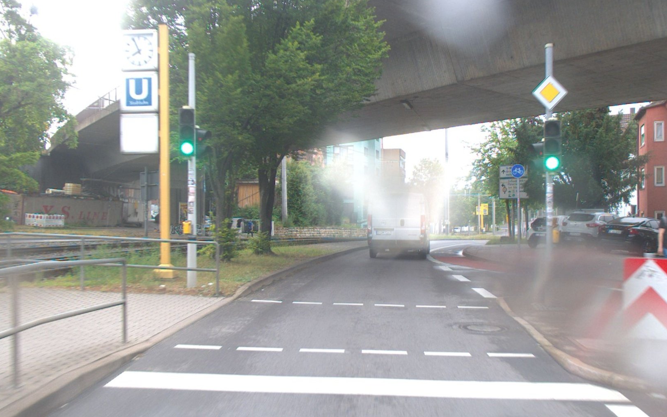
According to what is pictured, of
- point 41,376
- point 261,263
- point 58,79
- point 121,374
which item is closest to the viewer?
point 41,376

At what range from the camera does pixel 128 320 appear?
891 cm

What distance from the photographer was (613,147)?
3795cm

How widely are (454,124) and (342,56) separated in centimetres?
1882

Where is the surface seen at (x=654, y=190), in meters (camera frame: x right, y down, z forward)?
(20.94, -1.14, 42.91)

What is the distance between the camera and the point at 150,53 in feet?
42.8

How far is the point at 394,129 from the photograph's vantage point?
37825 mm

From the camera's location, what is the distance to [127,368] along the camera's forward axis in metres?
6.46

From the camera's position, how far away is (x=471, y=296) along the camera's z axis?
12.3 m

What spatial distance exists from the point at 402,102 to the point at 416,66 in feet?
7.96

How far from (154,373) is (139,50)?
8.38 metres

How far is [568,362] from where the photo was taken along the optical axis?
6.58m

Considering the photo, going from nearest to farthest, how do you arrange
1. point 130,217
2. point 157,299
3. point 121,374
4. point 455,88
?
point 121,374 → point 157,299 → point 455,88 → point 130,217

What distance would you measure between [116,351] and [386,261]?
48.8 ft

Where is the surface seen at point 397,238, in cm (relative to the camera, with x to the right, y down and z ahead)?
(213, 95, 2214)

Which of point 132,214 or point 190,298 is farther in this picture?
point 132,214

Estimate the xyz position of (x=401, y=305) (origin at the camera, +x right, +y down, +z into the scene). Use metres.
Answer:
(1.14, 1.55, 11.19)

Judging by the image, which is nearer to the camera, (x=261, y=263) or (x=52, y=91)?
(x=261, y=263)

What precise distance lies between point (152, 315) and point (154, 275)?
4534 mm

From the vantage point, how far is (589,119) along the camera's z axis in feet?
133

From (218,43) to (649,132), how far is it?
37.5 m

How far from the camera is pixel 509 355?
23.6ft
